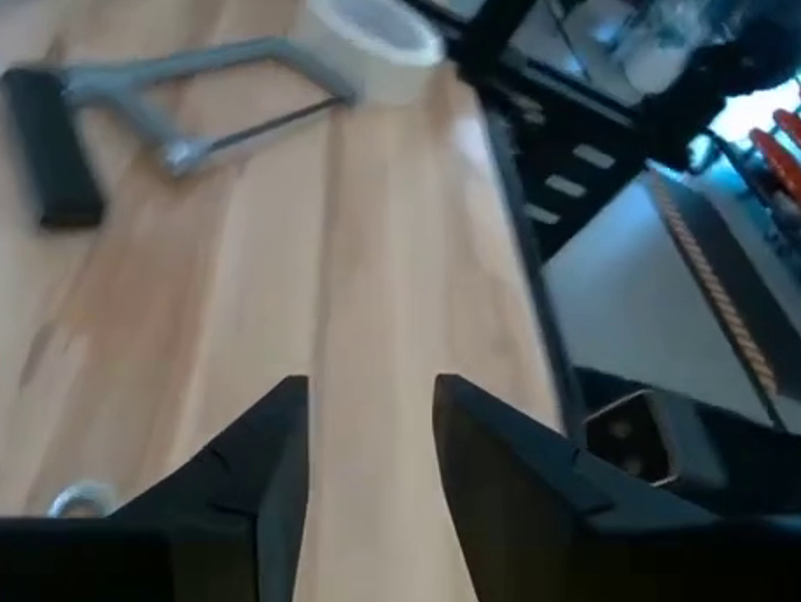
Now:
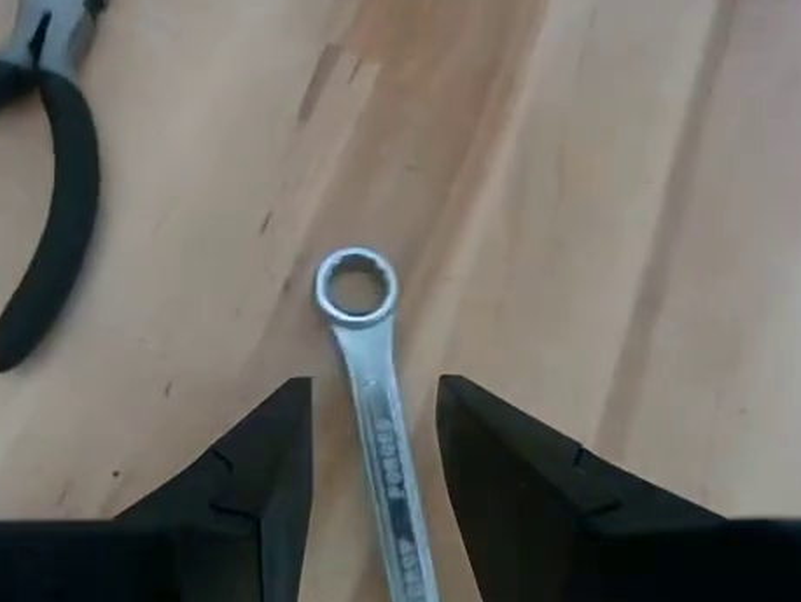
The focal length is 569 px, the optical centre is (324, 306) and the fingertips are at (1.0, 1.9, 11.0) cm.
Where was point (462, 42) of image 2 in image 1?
[152, 316]
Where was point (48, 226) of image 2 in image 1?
out of view
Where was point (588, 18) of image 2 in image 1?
[240, 293]
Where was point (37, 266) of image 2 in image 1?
out of view
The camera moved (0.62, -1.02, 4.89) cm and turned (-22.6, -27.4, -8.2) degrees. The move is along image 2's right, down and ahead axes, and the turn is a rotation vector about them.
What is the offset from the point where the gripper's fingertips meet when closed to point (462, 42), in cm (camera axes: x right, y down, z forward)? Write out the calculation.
Match in image 1: (152, 316)
Lens distortion: small
Corrected for the turn = (152, 316) rotated by (22.6, 27.4, 8.2) degrees = (448, 74)
Shift in y = 74 - 42 = 32 px
Pixels from centre = 74 - 306 = -232 px
Depth = (focal length * move down - pixels from centre * move ahead) / shift = (569 * (-1.02) - (-232) * 4.89) / 32 = (-580.38 - (-1134.48)) / 32 = 554.1 / 32 = 17.3 cm
Right of the camera = (x - centre x) * depth / focal length = (462 - 324) * 17.3 / 569 = 4.2 cm
Down from the camera = (y - centre y) * depth / focal length = (42 - 306) * 17.3 / 569 = -8.0 cm
Offset = (right, down, depth) - fingertips = (4.2, -8.0, 17.3) - (1.0, 1.9, 11.0) = (3.2, -9.9, 6.3) cm
Between the fingers? no
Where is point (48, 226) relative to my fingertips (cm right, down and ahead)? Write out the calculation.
Match in image 1: out of view, so can't triangulate
Depth by eye ~ 13.9 cm
Right of the camera = (x - centre x) * depth / focal length = (48 - 324) * 13.9 / 569 = -6.7 cm
Down from the camera = (y - centre y) * depth / focal length = (226 - 306) * 13.9 / 569 = -2.0 cm
Offset = (right, down, depth) - fingertips = (-6.7, -2.0, 13.9) - (1.0, 1.9, 11.0) = (-7.7, -3.9, 2.9) cm
Between the fingers? no
